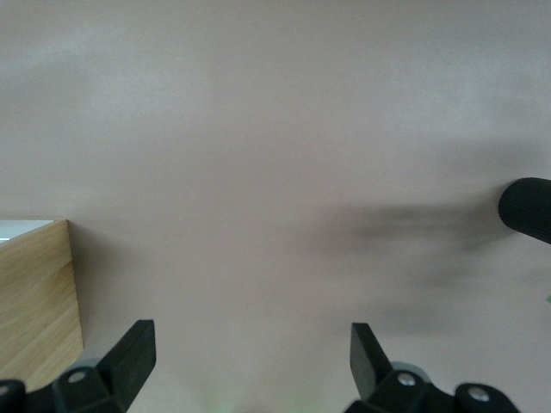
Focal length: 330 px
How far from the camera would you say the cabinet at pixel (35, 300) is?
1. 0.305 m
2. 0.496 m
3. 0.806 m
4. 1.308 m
2
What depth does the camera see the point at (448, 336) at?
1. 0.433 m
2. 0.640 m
2
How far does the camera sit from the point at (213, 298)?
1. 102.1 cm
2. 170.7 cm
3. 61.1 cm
3
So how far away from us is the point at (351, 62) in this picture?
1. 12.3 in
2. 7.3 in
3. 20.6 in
3
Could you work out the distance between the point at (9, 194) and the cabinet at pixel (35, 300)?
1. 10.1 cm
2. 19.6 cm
2
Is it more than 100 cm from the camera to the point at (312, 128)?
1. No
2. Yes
1
